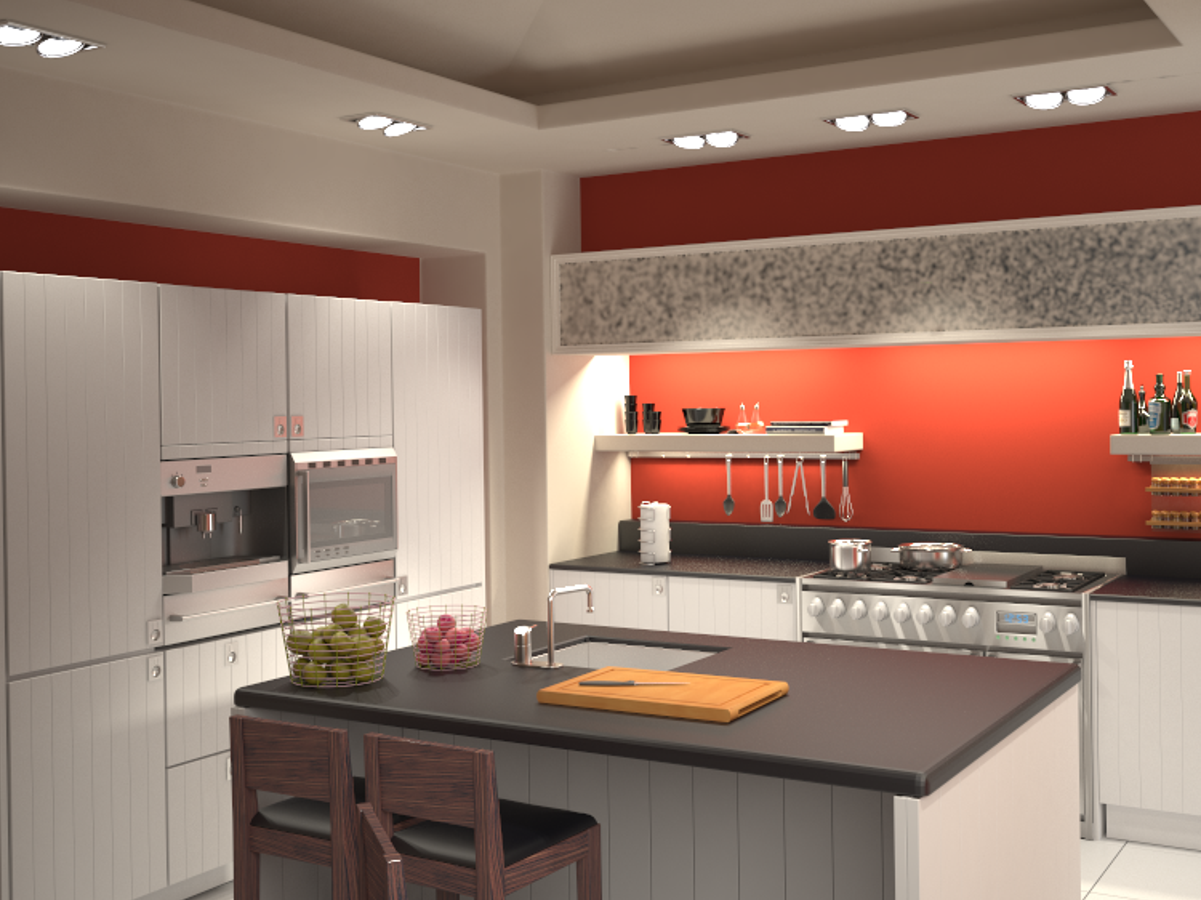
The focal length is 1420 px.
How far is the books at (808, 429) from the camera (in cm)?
711.5
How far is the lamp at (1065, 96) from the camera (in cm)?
553.7
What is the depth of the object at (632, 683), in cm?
383.7
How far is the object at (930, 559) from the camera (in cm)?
668.2
